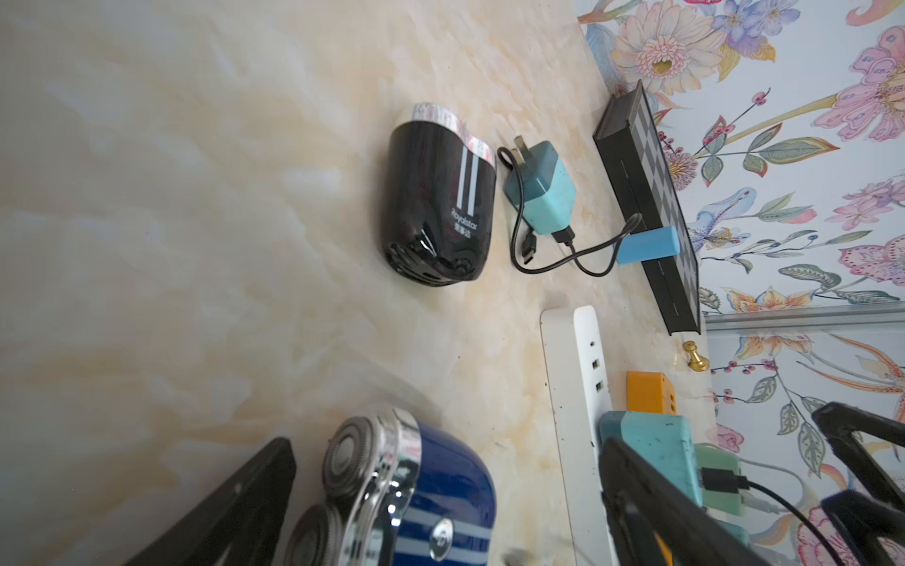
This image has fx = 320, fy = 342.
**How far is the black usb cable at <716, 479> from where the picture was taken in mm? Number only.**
174

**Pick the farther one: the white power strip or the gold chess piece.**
gold chess piece

